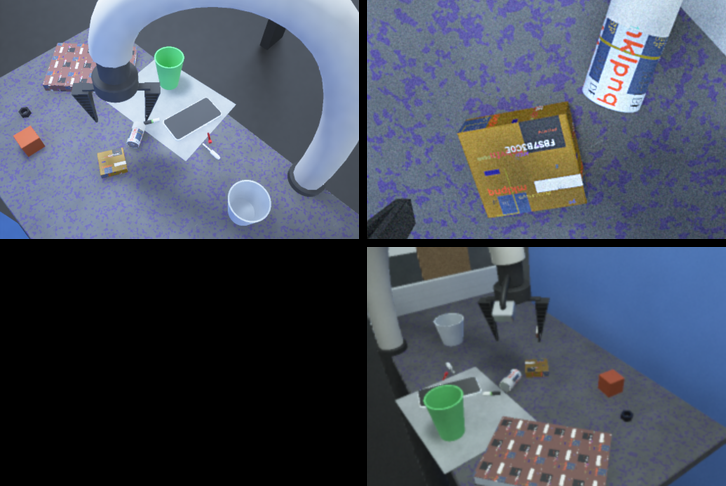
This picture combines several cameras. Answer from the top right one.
1. The battery at x=630, y=43: left or right of the hand?
right
2. After going 23 centimetres forward, am I still short of the box? Reply YES or NO.
NO
3. Teleop check — nudging the hand 6 centimetres forward, would it still be short of the battery at x=630, y=43? Reply YES or NO.
YES
